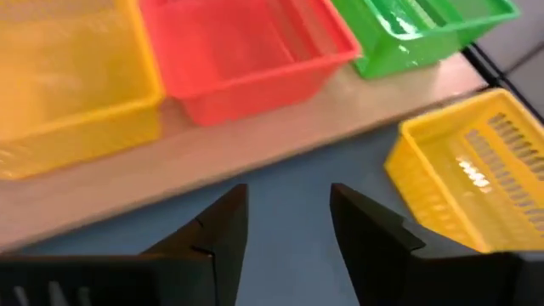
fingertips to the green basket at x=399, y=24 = Right: 117 mm / up: 80 mm / forward: 205 mm
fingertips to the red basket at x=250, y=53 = Left: 29 mm / up: 52 mm / forward: 162 mm
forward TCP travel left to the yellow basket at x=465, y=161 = 137 mm
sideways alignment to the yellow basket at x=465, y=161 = Right: 168 mm
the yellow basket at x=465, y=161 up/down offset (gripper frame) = Down: 40 mm
